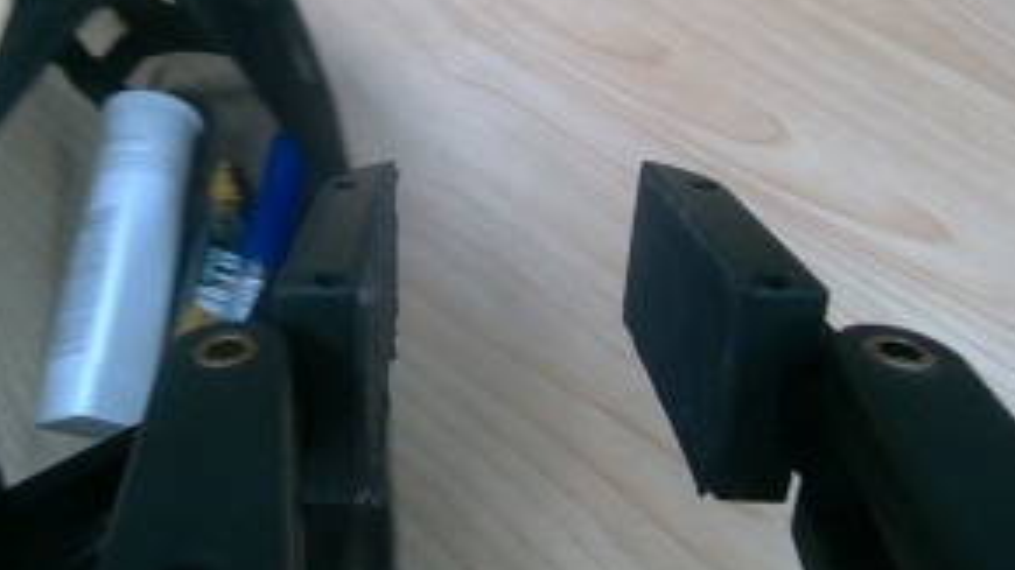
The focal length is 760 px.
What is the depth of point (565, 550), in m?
0.181
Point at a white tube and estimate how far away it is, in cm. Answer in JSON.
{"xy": [124, 264], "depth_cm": 18.2}
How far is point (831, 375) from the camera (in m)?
0.070
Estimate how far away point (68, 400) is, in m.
0.168
